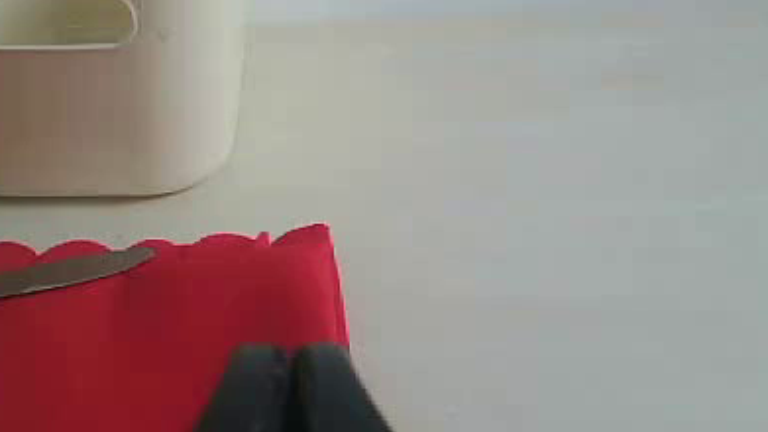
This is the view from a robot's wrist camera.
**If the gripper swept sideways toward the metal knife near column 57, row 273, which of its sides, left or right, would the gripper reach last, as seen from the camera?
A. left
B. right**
A

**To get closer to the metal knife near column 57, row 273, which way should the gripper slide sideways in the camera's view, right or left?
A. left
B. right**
A

